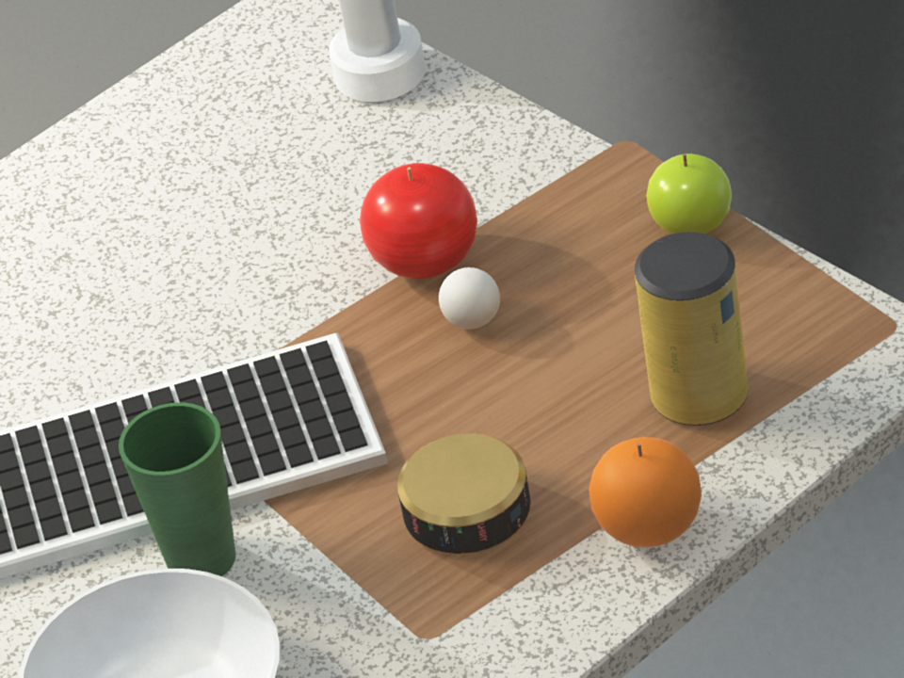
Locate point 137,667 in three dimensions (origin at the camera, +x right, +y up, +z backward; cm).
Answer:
(-20.2, -21.0, -217.4)

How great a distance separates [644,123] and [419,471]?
135.8 cm

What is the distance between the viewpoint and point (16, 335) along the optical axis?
243.5cm

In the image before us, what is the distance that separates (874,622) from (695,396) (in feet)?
2.583

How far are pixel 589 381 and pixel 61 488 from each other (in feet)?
1.199

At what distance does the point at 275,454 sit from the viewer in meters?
2.283

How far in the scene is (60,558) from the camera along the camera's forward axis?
225.7 centimetres

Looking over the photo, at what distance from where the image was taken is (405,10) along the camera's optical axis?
3.730m

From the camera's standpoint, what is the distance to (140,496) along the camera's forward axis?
2178mm

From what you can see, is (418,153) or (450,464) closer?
(450,464)

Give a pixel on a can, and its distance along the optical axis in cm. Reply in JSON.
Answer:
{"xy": [691, 328], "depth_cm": 220.8}

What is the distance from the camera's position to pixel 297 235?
8.120 feet

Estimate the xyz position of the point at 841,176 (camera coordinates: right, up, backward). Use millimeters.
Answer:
(394, 164, -3426)

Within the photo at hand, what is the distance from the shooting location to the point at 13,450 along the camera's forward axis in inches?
91.53

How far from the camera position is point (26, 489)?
2.295m

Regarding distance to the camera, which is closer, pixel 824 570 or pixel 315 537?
pixel 315 537

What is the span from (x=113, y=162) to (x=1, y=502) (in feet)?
1.224

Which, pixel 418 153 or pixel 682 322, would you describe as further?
pixel 418 153
